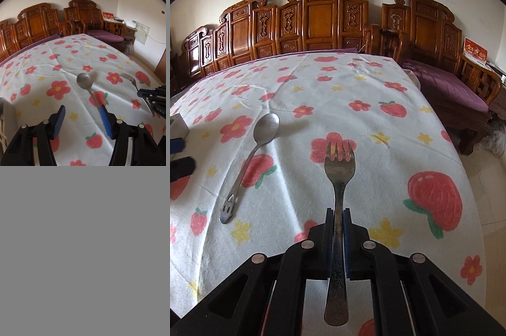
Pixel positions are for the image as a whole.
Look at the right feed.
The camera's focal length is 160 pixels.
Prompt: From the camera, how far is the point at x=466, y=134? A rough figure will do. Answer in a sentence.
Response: The distance between the lens and the point at x=466, y=134 is 79 cm.

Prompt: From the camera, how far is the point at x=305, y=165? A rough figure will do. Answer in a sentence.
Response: The distance between the lens and the point at x=305, y=165 is 18 cm.

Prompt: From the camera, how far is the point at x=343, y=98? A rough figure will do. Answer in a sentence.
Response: The distance between the lens and the point at x=343, y=98 is 27 cm.

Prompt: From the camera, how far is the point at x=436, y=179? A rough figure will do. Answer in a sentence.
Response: The distance between the lens and the point at x=436, y=179 is 17 cm.

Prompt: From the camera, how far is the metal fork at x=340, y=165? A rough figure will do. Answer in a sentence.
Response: The distance between the lens and the metal fork at x=340, y=165 is 14 cm.

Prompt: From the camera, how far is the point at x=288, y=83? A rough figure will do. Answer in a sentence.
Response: The distance between the lens and the point at x=288, y=83 is 32 cm.

